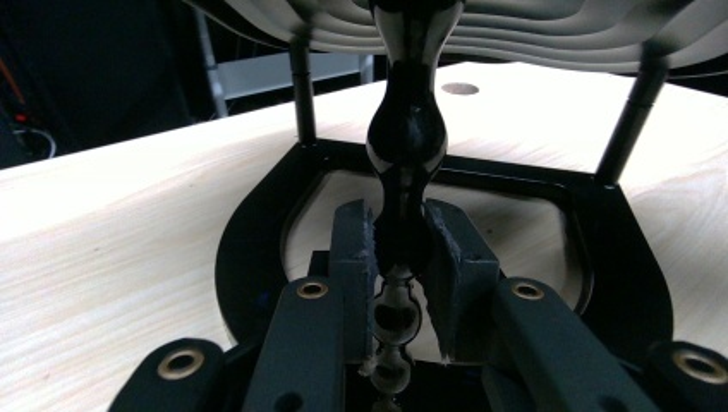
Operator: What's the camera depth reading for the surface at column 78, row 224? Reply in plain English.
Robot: Roughly 270 mm.
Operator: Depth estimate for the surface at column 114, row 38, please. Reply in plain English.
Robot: Maybe 1190 mm.
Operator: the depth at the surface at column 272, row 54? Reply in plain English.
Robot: Estimated at 1684 mm.
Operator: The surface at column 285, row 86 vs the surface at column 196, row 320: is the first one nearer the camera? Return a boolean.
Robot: false
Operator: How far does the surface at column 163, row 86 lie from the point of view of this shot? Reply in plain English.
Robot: The depth is 1272 mm.
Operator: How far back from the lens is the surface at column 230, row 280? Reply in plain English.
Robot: Approximately 211 mm.
